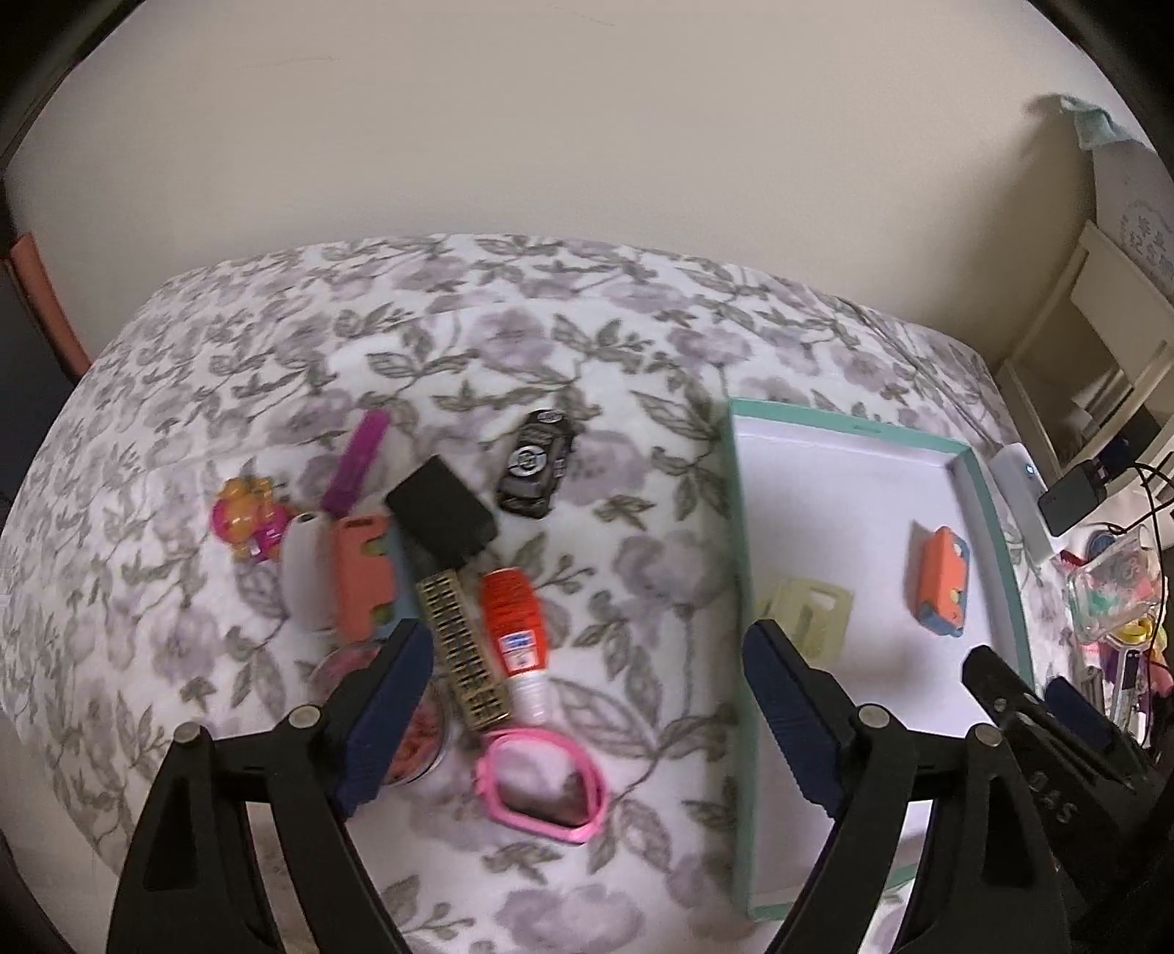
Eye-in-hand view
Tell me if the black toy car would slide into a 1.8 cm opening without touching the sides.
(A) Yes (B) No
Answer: B
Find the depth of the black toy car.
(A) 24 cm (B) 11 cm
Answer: A
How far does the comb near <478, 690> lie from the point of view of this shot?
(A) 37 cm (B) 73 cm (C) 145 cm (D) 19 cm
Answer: D
